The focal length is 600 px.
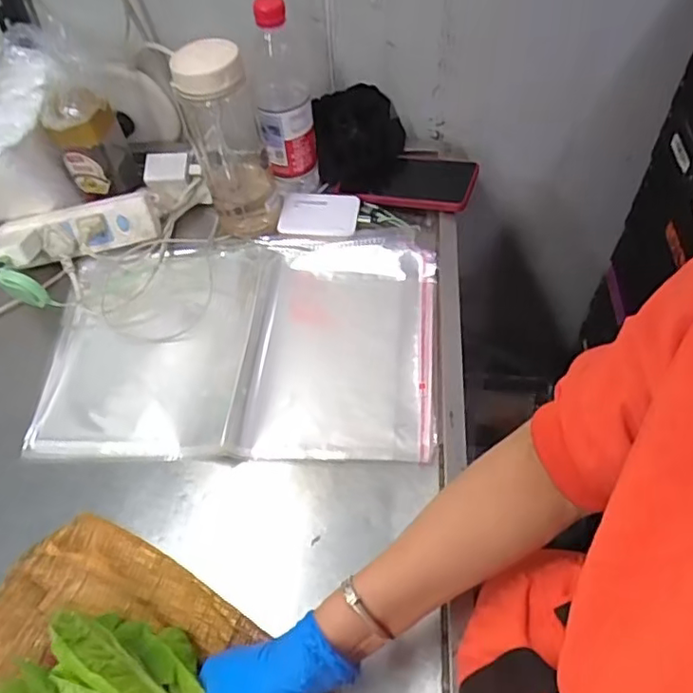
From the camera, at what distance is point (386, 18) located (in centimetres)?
72.0

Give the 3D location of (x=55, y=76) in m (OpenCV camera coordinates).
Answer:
(-0.326, -0.302, 0.675)

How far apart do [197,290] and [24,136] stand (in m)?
0.253

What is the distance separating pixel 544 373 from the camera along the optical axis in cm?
103.4

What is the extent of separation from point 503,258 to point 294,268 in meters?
0.424

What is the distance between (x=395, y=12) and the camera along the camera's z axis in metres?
0.701

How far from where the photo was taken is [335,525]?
52.3 cm

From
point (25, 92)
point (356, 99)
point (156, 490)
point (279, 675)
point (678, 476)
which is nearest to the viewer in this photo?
point (678, 476)

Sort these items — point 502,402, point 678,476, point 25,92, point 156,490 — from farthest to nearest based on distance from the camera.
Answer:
point 502,402 → point 25,92 → point 156,490 → point 678,476

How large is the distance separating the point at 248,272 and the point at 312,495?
0.277 meters

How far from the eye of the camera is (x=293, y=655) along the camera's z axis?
37.7 centimetres

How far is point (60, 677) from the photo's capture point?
38.9cm

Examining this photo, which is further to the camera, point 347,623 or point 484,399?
point 484,399

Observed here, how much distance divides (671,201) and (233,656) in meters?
0.715

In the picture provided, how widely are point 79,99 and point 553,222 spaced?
2.147ft

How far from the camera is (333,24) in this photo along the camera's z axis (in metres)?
0.745

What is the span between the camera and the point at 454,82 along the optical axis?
748mm

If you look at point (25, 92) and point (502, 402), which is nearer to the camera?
point (25, 92)

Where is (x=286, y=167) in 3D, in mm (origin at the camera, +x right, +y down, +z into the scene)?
(-73, -217, 732)

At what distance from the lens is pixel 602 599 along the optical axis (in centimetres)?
22.7

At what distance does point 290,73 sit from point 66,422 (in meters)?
0.461

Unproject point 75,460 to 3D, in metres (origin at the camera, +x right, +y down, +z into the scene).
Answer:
(-0.259, 0.109, 0.575)

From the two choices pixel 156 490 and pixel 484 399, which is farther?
pixel 484 399
